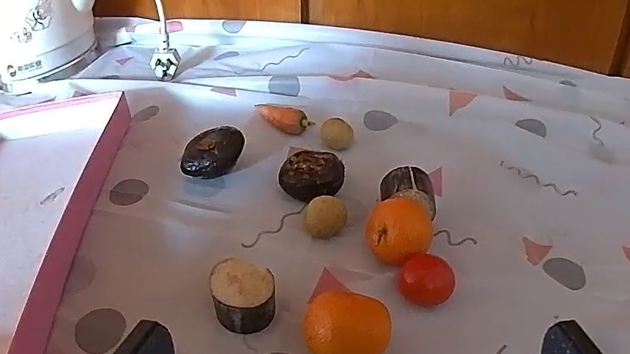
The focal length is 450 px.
(1) If you swept your gaze across the photo from one side edge to the other, which edge, left or right, should you start from to reach the pink-rimmed empty tray @ (89, 177) as early as possible?
Solution: Left.
(2) If someone pokes the right side of the carrot from the camera's perspective, does it slide farther or closer with respect to the small red fruit @ (426, 278)?
Solution: Farther.
(3) Is the x-value of the small red fruit @ (426, 278) larger than that of the carrot in the image?
Solution: Yes.
(4) Is the pink-rimmed empty tray @ (89, 177) closer to the image's right edge than to its left edge?
Solution: No.
(5) When painting this scene from back to front, would the carrot be painted before the small red fruit @ (426, 278)?
Solution: Yes.
